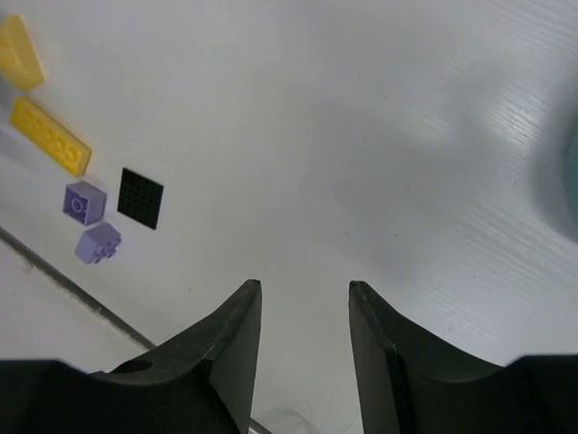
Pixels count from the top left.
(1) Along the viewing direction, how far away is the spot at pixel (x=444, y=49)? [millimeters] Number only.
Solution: 269
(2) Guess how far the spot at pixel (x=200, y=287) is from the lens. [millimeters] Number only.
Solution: 405
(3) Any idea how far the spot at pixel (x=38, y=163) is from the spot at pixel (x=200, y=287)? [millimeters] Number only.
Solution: 227
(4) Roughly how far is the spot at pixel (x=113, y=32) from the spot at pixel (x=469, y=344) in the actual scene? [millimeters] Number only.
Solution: 403
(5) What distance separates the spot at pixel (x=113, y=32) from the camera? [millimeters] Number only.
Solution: 371
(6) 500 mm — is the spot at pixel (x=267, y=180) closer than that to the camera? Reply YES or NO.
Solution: YES
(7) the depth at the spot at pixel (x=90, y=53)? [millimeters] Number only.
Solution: 387
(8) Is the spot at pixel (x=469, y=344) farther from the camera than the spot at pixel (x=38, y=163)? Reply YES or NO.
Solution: NO
